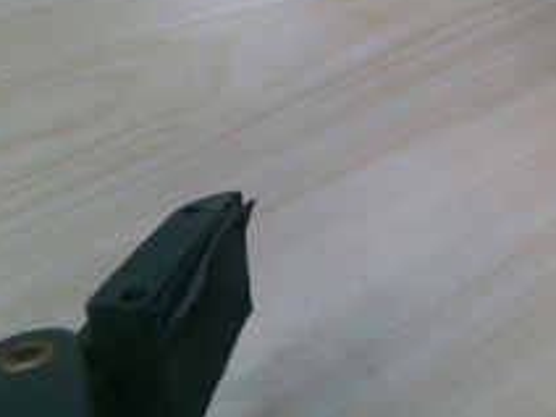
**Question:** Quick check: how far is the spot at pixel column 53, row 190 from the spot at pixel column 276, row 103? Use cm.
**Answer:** It's about 6.7 centimetres.

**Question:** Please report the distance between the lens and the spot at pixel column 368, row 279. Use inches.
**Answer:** 5.9 inches or so.

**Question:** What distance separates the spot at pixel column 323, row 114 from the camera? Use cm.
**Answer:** 17.8 centimetres.

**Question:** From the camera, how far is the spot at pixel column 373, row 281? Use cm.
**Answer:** 15.0 centimetres from the camera.

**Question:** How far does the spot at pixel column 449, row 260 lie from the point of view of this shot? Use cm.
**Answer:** Looks like 15.2 centimetres.

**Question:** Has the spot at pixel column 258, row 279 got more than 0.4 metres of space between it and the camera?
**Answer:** no

